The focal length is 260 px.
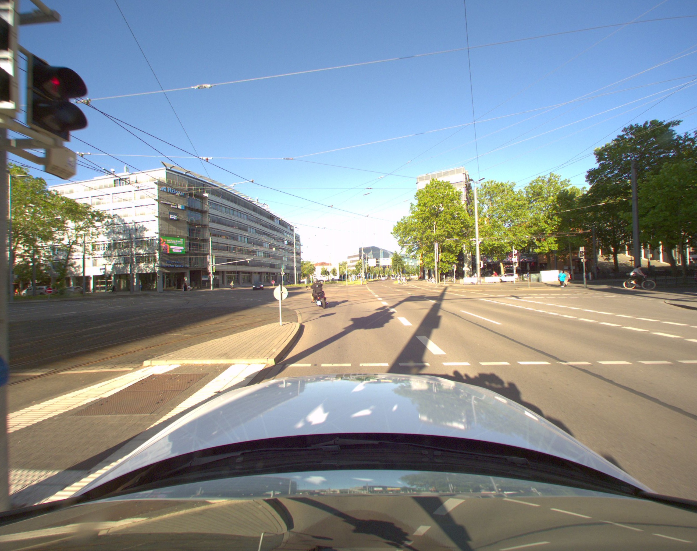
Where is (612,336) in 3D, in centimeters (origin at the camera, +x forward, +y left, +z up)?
(628, -624, -149)

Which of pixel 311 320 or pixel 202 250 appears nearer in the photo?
pixel 311 320

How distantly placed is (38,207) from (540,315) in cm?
6347

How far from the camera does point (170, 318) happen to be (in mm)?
11589

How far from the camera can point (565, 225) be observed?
34216 mm

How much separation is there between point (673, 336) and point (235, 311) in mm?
15365

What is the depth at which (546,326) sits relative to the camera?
7611 millimetres

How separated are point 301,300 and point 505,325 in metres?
14.3

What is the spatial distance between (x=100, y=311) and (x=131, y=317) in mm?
5966

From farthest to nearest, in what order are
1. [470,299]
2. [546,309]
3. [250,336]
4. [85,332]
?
[470,299]
[546,309]
[85,332]
[250,336]

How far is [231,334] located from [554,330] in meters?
8.78

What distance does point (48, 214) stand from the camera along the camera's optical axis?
36434 mm

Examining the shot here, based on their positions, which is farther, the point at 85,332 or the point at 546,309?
the point at 546,309

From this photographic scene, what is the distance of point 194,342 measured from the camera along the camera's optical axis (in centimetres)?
650

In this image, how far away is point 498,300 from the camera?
1460 cm

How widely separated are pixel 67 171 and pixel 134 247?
66.7 metres

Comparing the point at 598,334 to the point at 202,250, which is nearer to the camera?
the point at 598,334

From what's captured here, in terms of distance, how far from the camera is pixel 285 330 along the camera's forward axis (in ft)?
23.1

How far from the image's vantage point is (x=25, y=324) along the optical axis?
11328mm

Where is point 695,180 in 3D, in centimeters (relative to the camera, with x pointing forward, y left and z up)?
(2037, -2671, 718)

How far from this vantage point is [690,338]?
6015 millimetres

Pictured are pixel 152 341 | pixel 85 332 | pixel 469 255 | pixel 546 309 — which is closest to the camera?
pixel 152 341

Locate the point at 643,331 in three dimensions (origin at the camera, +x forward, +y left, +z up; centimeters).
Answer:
(675, -751, -147)
